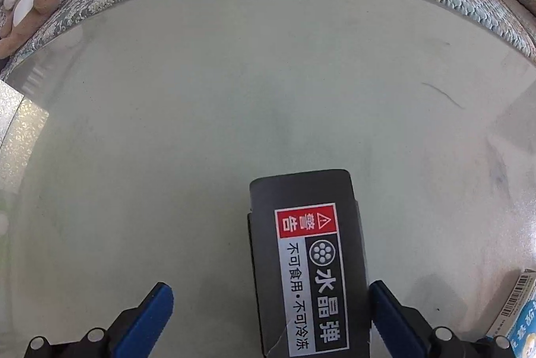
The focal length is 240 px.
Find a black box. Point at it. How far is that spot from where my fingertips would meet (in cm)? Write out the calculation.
Where the fingertips would meet: pixel (268, 278), depth ≈ 13.1 cm
Black box: pixel (312, 294), depth ≈ 10.2 cm
Forward = object depth − fingertip depth = 10.2 − 13.1 = -2.9 cm
Right of the fingertips ≈ 1.9 cm
Down from the fingertips ≈ 0.0 cm
Total distance = √(forward² + right² + down²) = √((-2.9)² + 1.9² + 0.0²) = 3.5 cm
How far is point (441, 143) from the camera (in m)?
0.131
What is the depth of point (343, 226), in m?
0.106
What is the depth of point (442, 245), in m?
0.121
